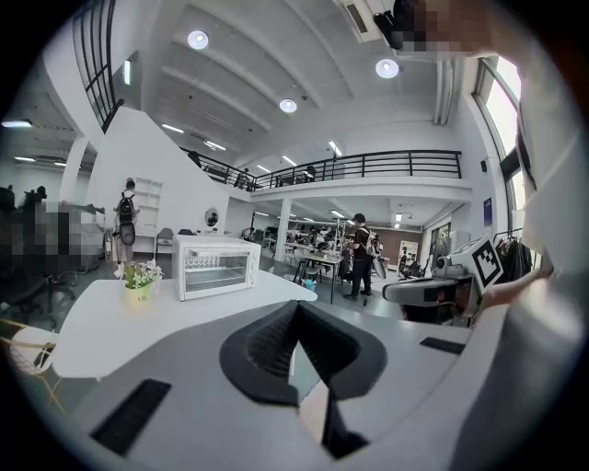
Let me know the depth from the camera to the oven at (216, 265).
58.4 centimeters, roughly.
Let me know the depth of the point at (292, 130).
515.6 centimeters, roughly.
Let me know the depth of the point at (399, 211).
416.6 centimeters, roughly.
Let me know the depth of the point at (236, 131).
574.6 centimeters, roughly.
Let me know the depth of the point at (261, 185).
665.9 centimeters, roughly.
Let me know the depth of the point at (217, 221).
397.0 centimeters, roughly.
